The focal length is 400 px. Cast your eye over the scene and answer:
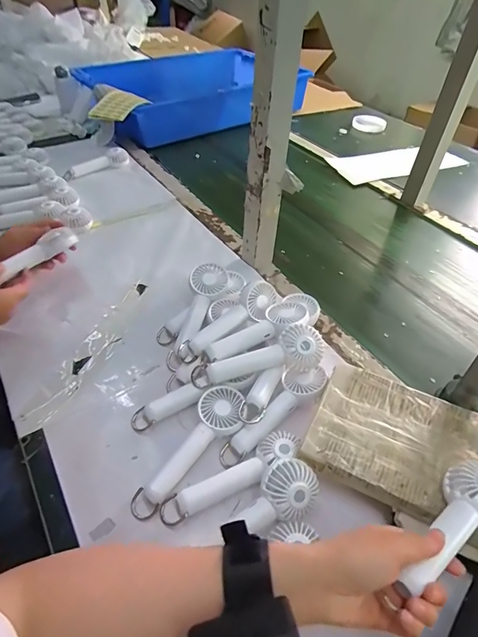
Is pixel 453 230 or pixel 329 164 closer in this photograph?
pixel 453 230

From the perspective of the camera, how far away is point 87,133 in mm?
1061

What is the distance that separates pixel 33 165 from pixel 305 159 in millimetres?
644

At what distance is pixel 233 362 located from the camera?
0.479 metres

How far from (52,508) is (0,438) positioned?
0.495 meters

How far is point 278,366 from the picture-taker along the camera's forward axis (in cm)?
49.1

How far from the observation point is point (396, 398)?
1.461 ft

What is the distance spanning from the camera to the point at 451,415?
43.2 centimetres

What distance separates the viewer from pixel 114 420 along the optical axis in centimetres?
46.5

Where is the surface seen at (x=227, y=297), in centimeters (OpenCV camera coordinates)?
(-1.6, -3.2, 58.5)

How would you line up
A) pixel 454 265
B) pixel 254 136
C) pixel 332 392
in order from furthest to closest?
1. pixel 454 265
2. pixel 254 136
3. pixel 332 392

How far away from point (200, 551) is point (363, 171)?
94.6cm

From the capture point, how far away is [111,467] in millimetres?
432

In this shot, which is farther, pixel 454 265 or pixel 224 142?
pixel 224 142

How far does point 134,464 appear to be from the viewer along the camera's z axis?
17.14 inches

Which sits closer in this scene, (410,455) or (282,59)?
(410,455)

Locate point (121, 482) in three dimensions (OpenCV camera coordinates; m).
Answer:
(-0.125, 0.175, 0.421)

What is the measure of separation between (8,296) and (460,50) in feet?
2.784

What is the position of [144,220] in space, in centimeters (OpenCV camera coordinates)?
(-18.9, -19.7, 79.0)

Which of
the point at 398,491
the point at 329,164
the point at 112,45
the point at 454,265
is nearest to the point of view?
the point at 398,491

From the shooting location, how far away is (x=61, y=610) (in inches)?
10.80

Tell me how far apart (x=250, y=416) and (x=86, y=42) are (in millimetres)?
1432

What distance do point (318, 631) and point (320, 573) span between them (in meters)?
0.092
